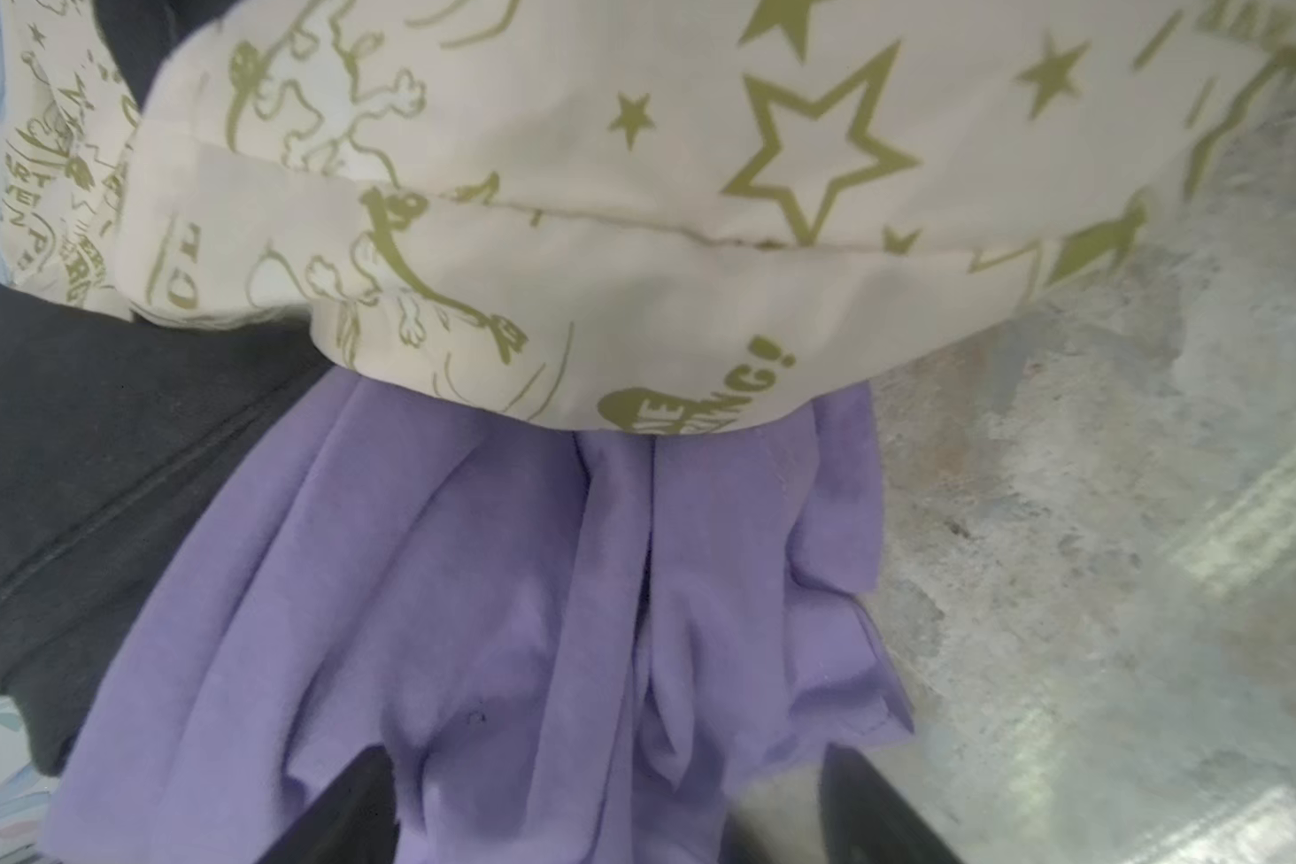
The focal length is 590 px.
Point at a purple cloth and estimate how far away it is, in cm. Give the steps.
Location: (574, 614)
Endpoints: (113, 663), (899, 686)
Span in pixels = √((899 − 113)² + (686 − 663)²) = 786 px
Physical span ≈ 19.0 cm
Depth = focal length × physical span ÷ span in pixels = 590 × 19.0 ÷ 786 = 14.3 cm
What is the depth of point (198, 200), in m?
0.127
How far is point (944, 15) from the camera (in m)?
0.080
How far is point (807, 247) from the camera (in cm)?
9.2
